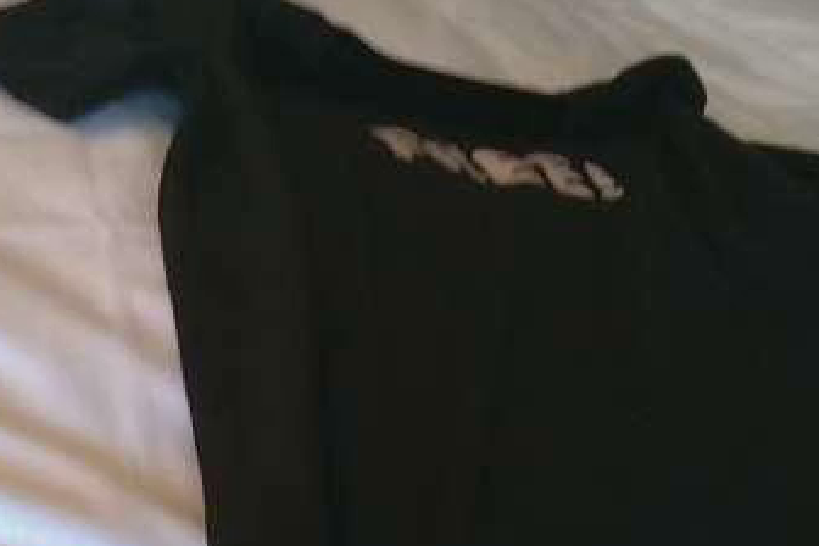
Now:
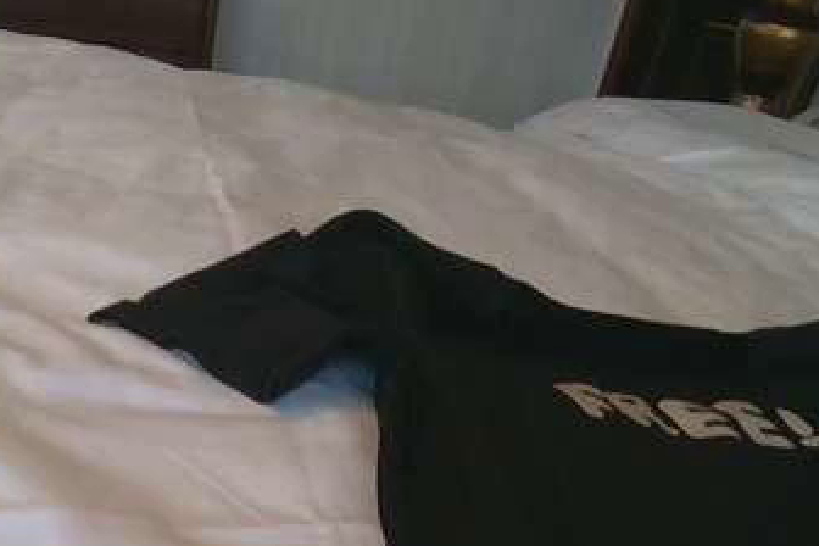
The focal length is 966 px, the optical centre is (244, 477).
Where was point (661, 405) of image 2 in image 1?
[475, 153]
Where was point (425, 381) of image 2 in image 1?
[228, 108]
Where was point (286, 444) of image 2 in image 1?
[78, 157]
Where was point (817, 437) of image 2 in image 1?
[617, 188]
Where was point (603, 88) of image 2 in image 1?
out of view
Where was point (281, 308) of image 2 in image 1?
[94, 40]
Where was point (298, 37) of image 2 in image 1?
out of view
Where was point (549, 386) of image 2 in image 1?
[363, 127]
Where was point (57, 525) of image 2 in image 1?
out of view
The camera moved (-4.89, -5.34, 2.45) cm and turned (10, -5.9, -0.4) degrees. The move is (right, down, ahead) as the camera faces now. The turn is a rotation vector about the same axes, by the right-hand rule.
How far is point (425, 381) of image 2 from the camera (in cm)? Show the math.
Same point in image 1: (228, 108)
Lens distortion: small
Without the rotation = (228, 108) rotated by (-10, 5.9, 0.4) degrees = (328, 290)
Shift in x = 328 − 425 = -97 px
Pixels from centre = 328 − 244 = 84 px
Depth = (focal length × move right − pixels from centre × move ahead) ÷ shift = (966 × (-4.89) − 84 × 2.45) ÷ (-97) = (-4723.74 − 205.8) ÷ (-97) = -4929.54 ÷ (-97) = 50.8 cm
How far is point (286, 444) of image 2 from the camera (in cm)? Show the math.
Same point in image 1: (78, 157)
Lens distortion: small
Without the rotation = (78, 157) rotated by (-10, 5.9, 0.4) degrees = (185, 338)
Shift in y = 338 − 444 = -106 px
Pixels from centre = 338 − 477 = -139 px
Depth = (focal length × move down − pixels from centre × move ahead) ÷ shift = (966 × (-5.34) − (-139) × 2.45) ÷ (-106) = (-5158.44 − (-340.55)) ÷ (-106) = -4817.89 ÷ (-106) = 45.5 cm
